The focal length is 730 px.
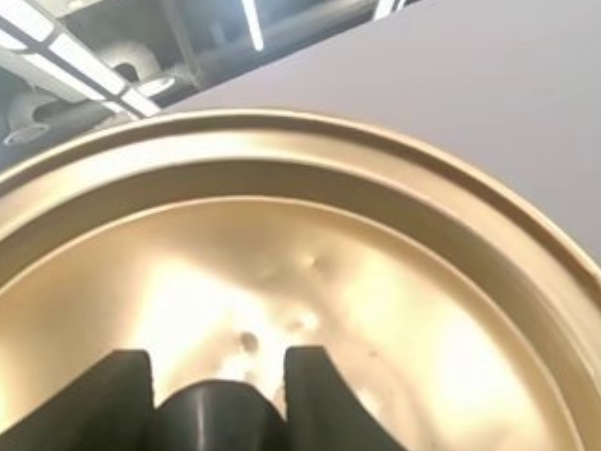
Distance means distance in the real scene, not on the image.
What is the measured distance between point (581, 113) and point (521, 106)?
0.152 feet

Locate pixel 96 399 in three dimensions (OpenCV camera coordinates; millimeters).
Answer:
(-29, 24, 103)

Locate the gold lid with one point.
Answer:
(502, 312)

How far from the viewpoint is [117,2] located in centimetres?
434.4

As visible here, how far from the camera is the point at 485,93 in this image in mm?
559

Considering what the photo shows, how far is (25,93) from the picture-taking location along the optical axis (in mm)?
4345

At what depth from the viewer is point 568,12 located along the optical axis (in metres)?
0.560

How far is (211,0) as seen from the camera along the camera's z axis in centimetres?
445.4

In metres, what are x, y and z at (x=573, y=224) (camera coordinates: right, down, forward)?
(0.207, -0.001, 0.551)

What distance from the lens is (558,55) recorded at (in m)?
0.559

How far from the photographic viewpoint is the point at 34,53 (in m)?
3.515

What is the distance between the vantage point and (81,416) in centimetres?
9.7
